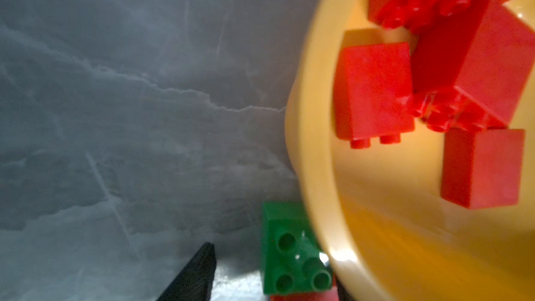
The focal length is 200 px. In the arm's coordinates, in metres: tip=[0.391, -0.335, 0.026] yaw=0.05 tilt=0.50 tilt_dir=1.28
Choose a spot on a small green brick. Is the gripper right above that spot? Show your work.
Small green brick: at (291, 254)
Spot straight below the gripper: (277, 255)
Error right in the picture ≈ 0.004 m
Error up in the picture ≈ 0.005 m
Picture right, in the arm's axes = (cos(yaw), sin(yaw)) = (cos(0.05), sin(0.05)) = (0.999, 0.050)
Picture up, in the arm's axes = (-sin(yaw), cos(yaw)) = (-0.050, 0.999)
Move = error right · picture right + error up · picture up = 0.004 · (0.999, 0.050) + 0.005 · (-0.050, 0.999) = (0.004, 0.005) m
Target = tip + move = (0.391, -0.335) + (0.004, 0.005) = (0.395, -0.330) m
Length of the move = √(0.004² + 0.005²) = 0.006 m
Lined up (within 0.02 m)? 0.006 < 0.02, so yes
